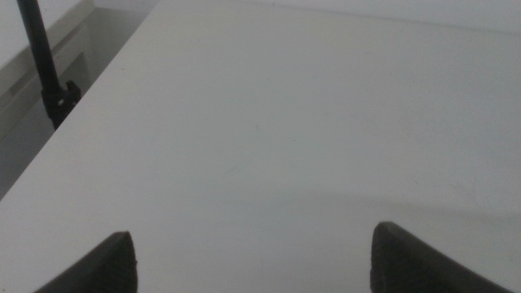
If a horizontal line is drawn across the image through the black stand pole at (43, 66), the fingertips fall below it.
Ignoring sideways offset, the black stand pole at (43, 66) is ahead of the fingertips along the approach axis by 13 in.
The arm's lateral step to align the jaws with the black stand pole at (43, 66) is 9 in left.
